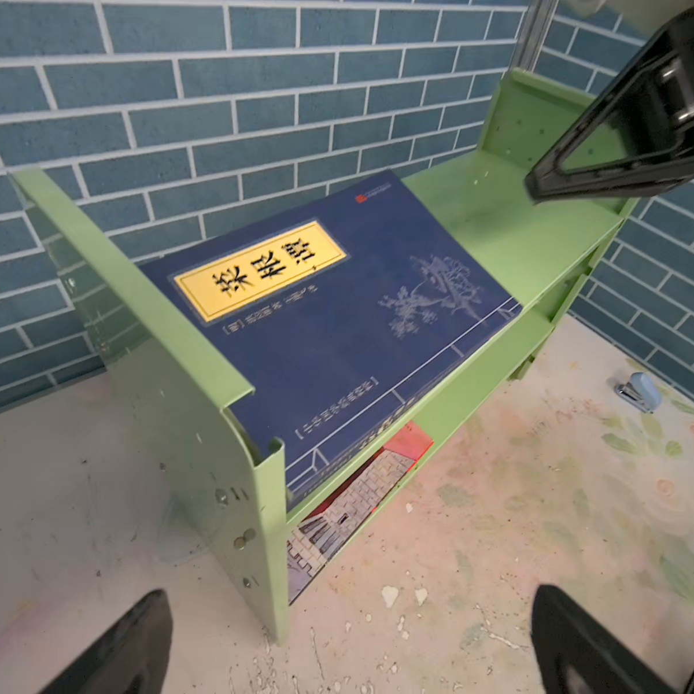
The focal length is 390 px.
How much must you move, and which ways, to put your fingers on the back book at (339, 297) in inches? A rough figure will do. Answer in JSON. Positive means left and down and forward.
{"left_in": 0, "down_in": -1, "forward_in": 6}

